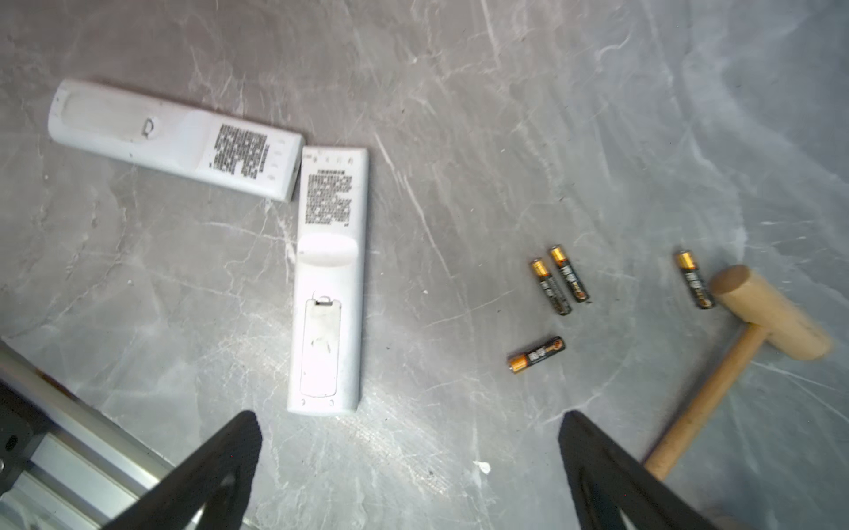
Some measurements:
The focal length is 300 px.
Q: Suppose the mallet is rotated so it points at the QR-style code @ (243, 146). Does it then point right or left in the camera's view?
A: left
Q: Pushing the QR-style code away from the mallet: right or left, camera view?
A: left
